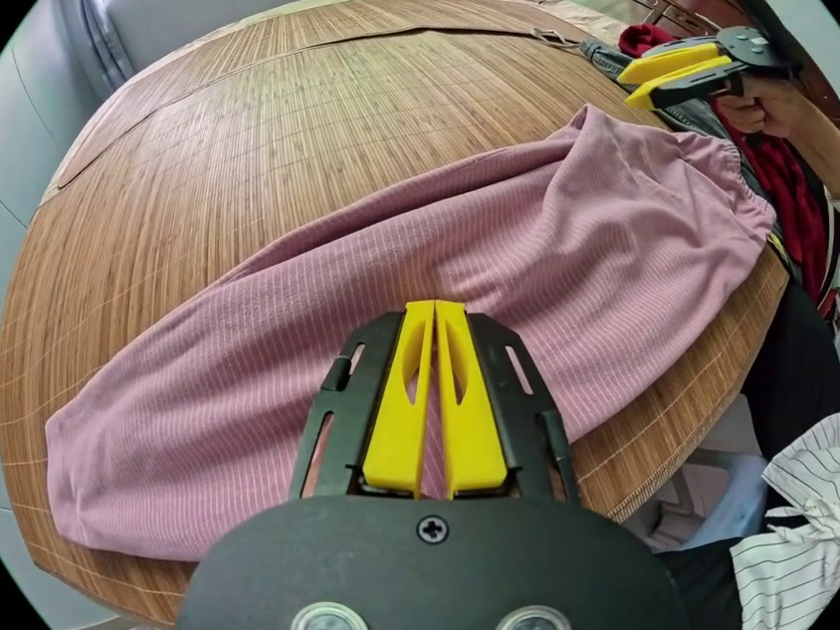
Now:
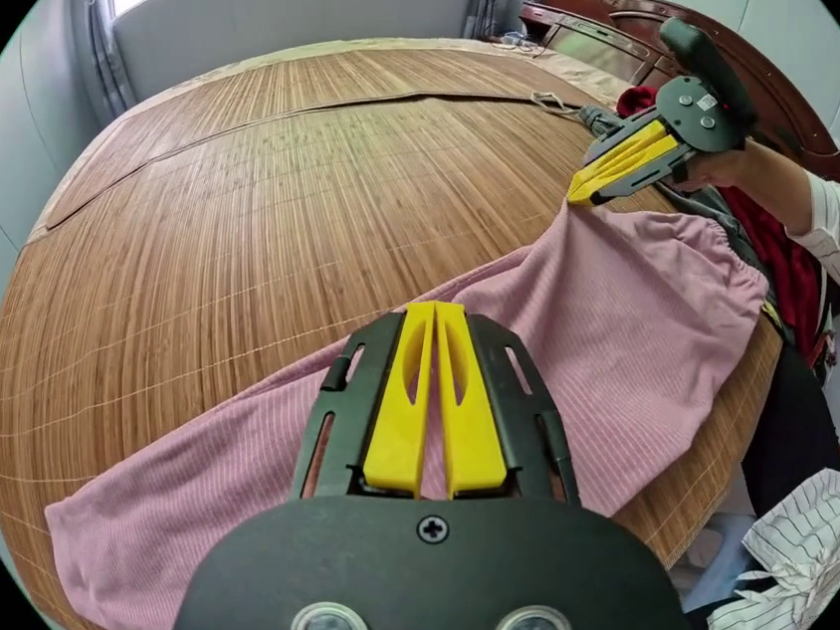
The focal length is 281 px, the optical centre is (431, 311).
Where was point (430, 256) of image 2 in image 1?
[426, 145]
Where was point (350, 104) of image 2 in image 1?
[351, 39]
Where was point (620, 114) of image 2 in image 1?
[621, 49]
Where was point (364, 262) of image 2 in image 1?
[364, 150]
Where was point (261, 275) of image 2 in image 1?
[269, 168]
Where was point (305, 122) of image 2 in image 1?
[308, 57]
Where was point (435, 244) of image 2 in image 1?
[431, 136]
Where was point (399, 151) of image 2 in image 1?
[398, 72]
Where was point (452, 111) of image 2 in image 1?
[450, 41]
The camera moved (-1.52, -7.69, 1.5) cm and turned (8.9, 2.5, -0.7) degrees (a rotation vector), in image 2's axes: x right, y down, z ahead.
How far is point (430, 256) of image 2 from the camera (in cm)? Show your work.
Match in image 1: (426, 145)
Lens distortion: too large to triangulate
Depth by eye ≈ 27.6 cm
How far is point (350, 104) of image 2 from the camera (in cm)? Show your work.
Match in image 1: (351, 39)
Lens distortion: too large to triangulate
Depth by eye ≈ 45.7 cm
